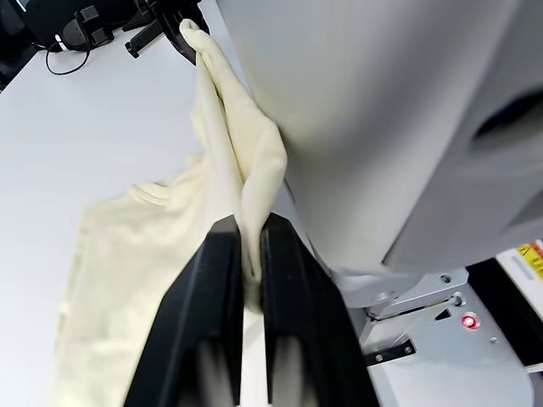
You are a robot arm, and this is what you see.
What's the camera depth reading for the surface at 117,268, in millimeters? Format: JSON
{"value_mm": 274}
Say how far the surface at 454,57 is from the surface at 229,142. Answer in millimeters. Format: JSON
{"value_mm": 78}
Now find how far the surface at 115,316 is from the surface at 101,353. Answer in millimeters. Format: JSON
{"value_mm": 31}
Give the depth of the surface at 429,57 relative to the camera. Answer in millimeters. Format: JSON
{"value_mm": 63}
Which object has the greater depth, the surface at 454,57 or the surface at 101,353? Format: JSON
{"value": "surface at 101,353"}
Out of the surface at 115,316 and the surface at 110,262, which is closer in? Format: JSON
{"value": "surface at 115,316"}
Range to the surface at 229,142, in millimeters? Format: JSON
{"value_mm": 109}
